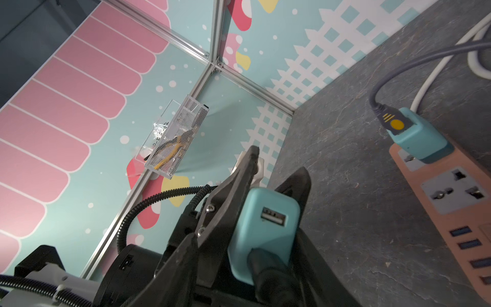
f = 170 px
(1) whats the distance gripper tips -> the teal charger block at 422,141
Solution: 196mm
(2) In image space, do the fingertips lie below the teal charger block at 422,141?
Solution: yes
